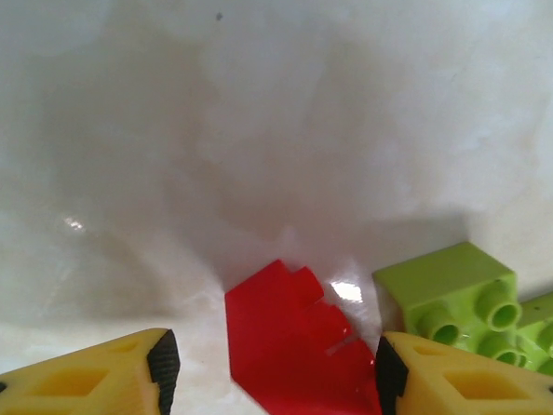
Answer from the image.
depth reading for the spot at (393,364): 8.1 cm
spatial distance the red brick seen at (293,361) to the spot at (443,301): 4.2 cm
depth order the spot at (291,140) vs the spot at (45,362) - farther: The spot at (291,140)
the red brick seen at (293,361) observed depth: 8.2 cm
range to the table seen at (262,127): 8.9 cm
